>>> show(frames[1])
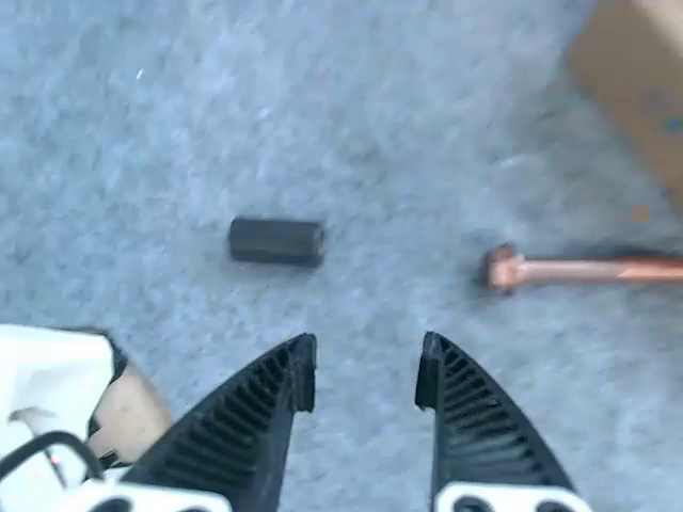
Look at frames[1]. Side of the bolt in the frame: right.
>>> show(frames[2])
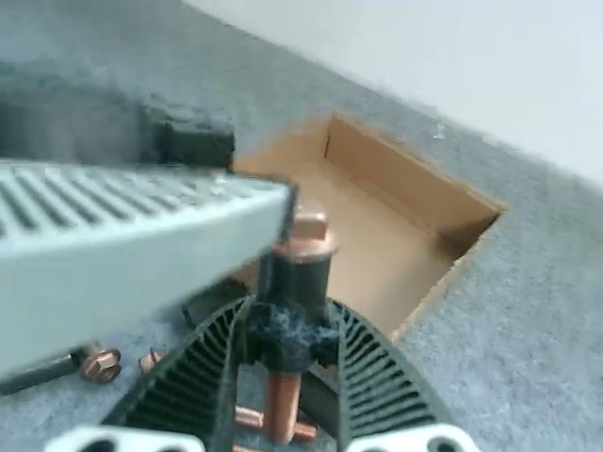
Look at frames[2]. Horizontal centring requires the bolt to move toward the right.
